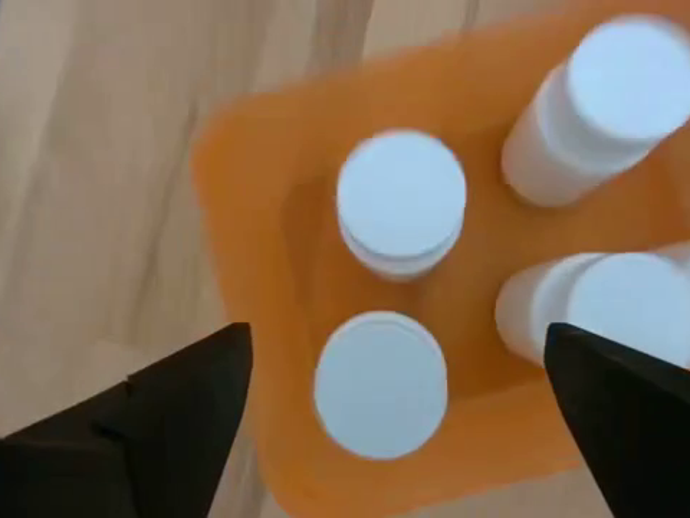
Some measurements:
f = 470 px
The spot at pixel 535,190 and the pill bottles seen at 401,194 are 0.07 m apart.
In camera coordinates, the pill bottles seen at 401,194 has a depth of 0.12 m.
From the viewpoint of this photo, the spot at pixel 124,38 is 0.21 m away.
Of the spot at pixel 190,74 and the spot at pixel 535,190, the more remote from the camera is the spot at pixel 190,74.
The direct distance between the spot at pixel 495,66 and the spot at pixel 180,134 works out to 0.14 m.
